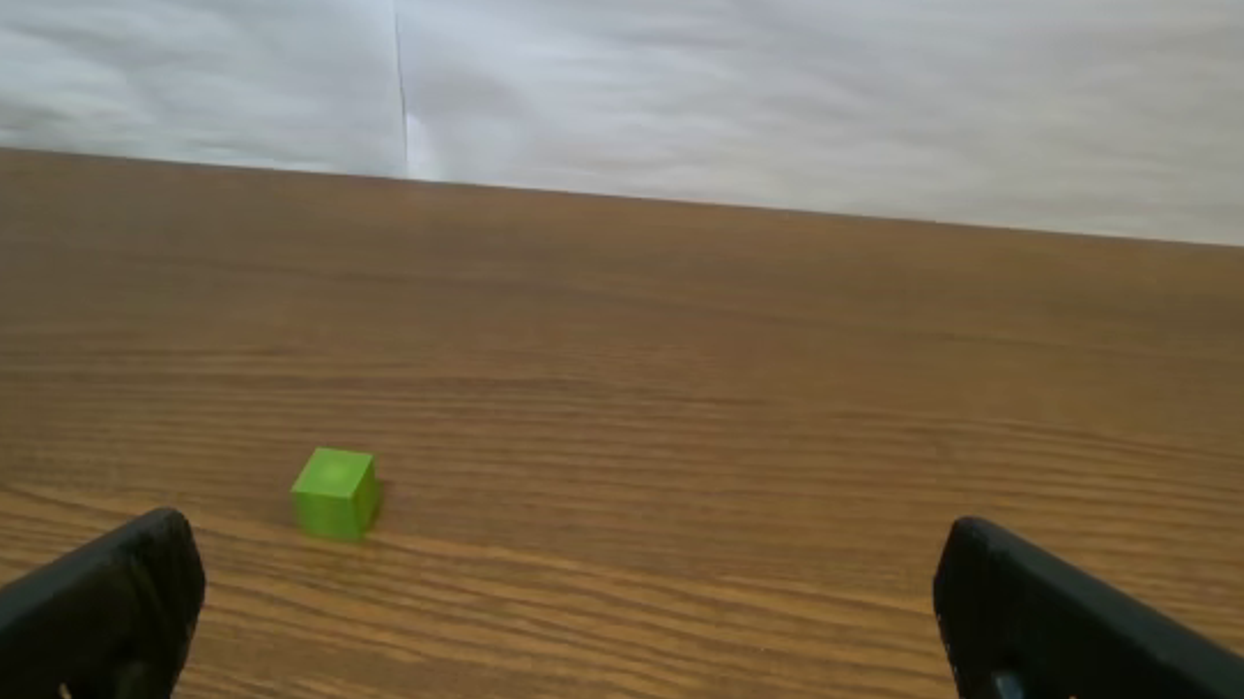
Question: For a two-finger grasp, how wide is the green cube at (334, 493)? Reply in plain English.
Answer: Measured across, the green cube at (334, 493) comes to 3.5 centimetres.

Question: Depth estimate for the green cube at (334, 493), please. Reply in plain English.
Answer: Looking through the camera, the green cube at (334, 493) is about 30.3 centimetres away.

